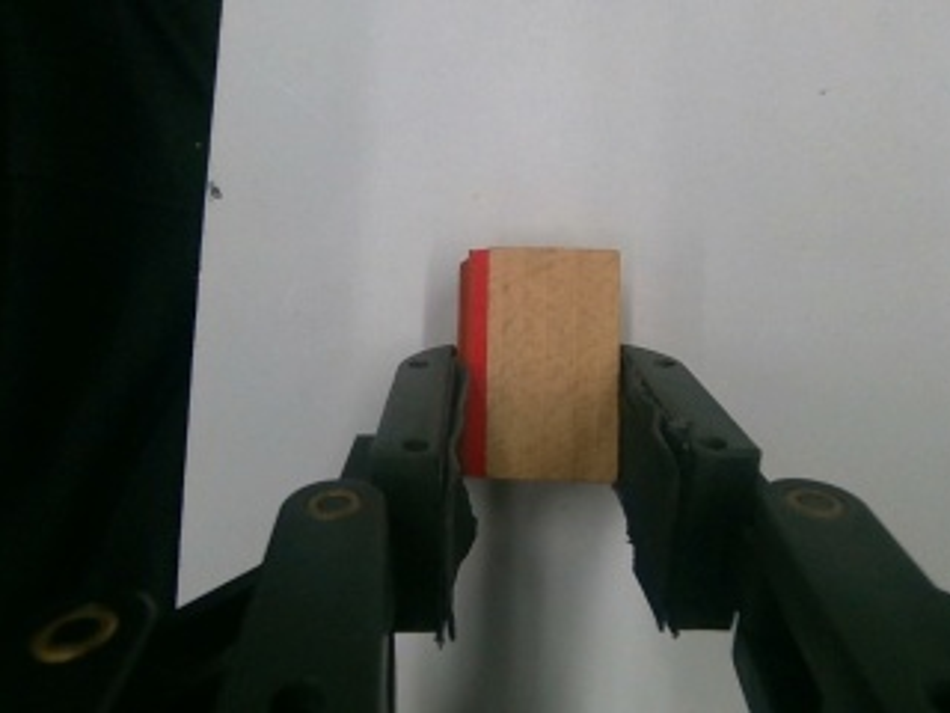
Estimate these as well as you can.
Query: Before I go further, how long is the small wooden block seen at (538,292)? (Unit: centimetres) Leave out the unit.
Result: 3.0
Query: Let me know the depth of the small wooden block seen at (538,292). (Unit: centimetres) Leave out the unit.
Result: 8.3
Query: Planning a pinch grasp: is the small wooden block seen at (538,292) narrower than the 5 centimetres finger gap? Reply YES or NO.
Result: YES
